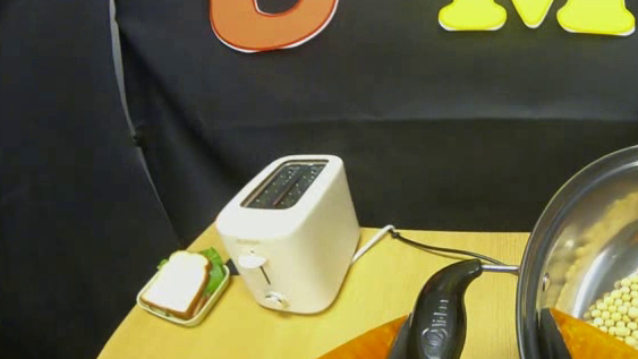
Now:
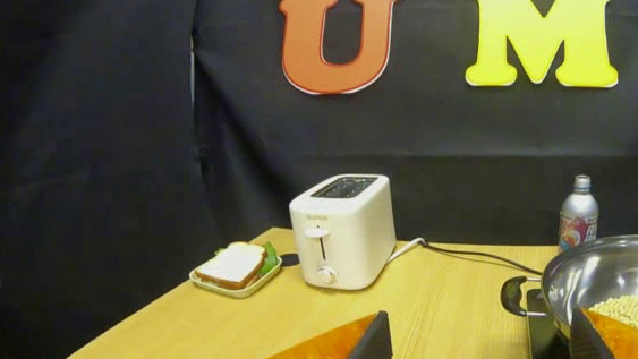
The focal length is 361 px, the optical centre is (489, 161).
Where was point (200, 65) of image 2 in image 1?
[123, 34]
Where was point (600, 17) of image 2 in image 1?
out of view
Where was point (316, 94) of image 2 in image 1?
[252, 52]
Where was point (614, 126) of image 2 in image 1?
[628, 84]
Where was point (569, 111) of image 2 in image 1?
[572, 63]
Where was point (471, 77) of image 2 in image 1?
[447, 20]
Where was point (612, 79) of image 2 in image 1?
[627, 26]
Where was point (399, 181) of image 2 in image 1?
[358, 156]
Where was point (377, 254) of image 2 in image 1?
[335, 262]
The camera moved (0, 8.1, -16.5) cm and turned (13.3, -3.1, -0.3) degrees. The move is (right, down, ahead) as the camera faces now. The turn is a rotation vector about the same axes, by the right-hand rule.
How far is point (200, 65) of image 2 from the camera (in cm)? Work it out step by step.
Same point in image 1: (123, 34)
Lens distortion: too large to triangulate
Depth ≈ 69.9 cm
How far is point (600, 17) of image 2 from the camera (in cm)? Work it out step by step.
Same point in image 1: out of view, so can't triangulate
Depth ≈ 78.4 cm
